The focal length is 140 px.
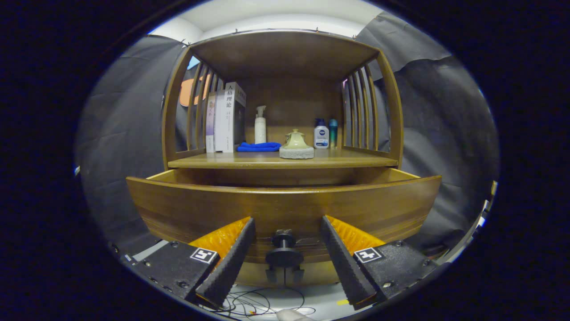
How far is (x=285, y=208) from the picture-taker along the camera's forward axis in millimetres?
142

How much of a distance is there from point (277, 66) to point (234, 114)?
27.6 cm

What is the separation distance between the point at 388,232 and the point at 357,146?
14.87 inches

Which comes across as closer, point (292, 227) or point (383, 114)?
point (292, 227)

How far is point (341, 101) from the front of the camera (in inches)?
22.07

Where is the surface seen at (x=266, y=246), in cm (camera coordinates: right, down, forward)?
(-2.8, 12.1, 14.9)

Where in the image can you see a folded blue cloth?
(258, 146)

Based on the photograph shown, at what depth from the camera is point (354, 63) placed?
0.348 meters

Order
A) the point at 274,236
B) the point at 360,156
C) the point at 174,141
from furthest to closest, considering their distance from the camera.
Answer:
1. the point at 360,156
2. the point at 174,141
3. the point at 274,236

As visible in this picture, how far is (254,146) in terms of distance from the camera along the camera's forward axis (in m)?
0.446

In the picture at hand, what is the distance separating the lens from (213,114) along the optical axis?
1.324 ft

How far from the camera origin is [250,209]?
0.463 ft

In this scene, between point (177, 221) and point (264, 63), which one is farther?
point (264, 63)

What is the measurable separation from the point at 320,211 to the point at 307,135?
492 millimetres

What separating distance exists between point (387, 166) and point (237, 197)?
328mm

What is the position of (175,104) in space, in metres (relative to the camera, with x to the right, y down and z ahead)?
(-0.265, -0.154, 0.224)

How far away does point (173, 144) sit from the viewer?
25.1 centimetres

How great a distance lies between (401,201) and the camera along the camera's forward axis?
0.148 meters
